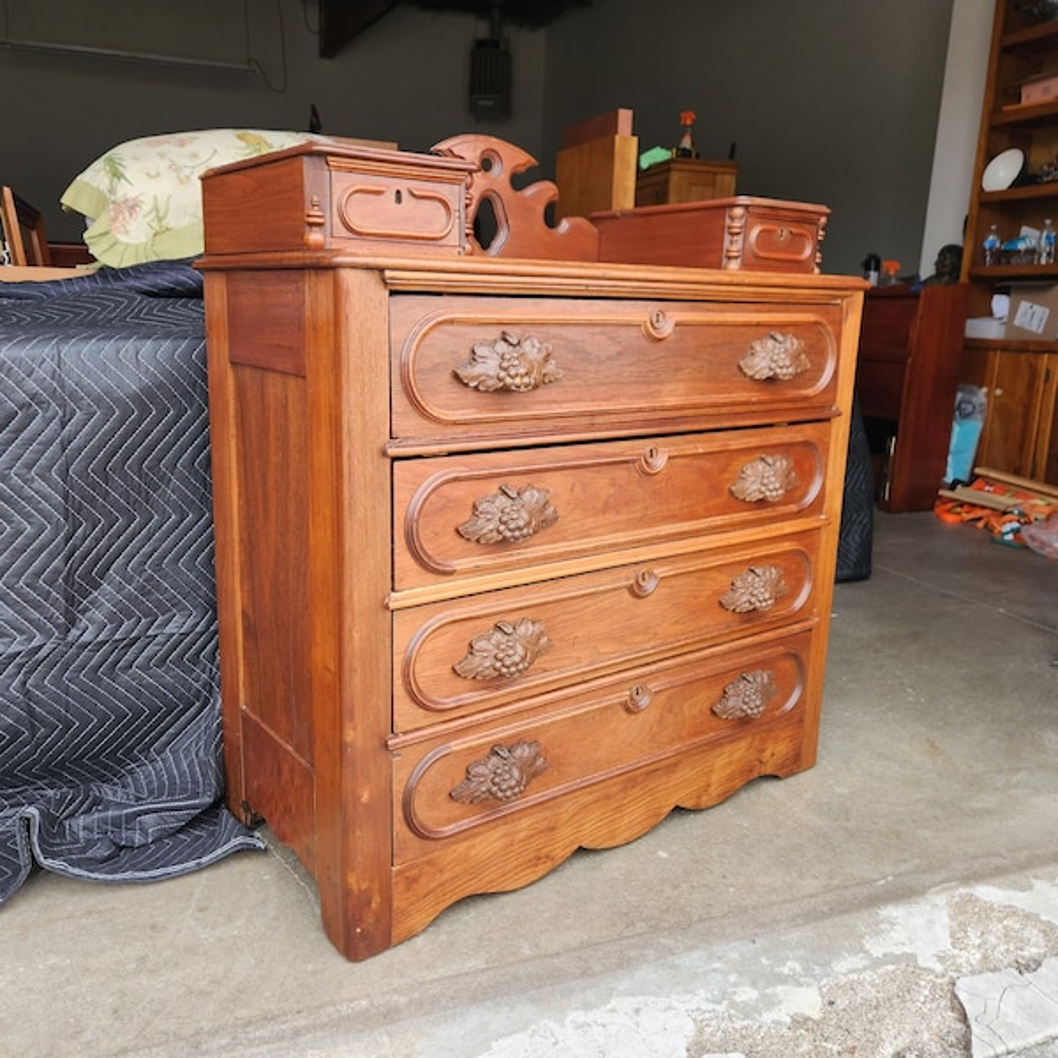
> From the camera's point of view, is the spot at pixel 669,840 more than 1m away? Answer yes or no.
yes
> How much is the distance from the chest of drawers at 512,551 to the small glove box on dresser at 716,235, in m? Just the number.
0.66
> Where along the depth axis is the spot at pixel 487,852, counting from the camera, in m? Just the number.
2.37
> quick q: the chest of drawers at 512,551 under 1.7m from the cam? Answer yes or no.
no
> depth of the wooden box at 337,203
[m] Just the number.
2.05
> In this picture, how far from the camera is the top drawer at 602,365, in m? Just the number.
2.31
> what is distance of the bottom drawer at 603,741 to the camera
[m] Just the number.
2.49
